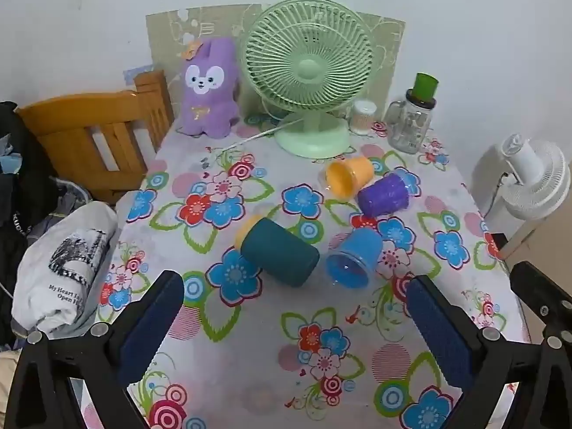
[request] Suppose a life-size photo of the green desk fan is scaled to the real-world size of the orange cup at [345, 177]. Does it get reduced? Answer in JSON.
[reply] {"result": "yes"}
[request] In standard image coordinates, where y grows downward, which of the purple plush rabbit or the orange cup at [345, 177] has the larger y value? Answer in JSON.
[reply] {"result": "the orange cup"}
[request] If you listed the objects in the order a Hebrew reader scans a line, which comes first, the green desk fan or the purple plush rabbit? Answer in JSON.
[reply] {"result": "the green desk fan"}
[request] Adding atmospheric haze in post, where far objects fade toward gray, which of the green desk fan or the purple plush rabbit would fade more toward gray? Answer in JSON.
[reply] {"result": "the purple plush rabbit"}
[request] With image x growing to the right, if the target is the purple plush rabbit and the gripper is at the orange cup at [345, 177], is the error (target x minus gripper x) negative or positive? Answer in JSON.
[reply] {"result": "negative"}
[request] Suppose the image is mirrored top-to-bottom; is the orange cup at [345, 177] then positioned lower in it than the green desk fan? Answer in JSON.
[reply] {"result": "no"}
